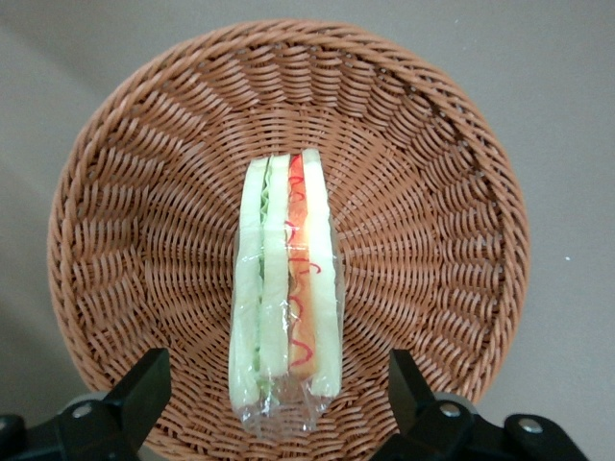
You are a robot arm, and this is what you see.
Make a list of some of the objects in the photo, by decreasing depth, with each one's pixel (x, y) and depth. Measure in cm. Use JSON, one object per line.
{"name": "brown wicker basket", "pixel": [431, 224], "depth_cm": 26.5}
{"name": "wrapped sandwich", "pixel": [285, 356], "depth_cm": 16.2}

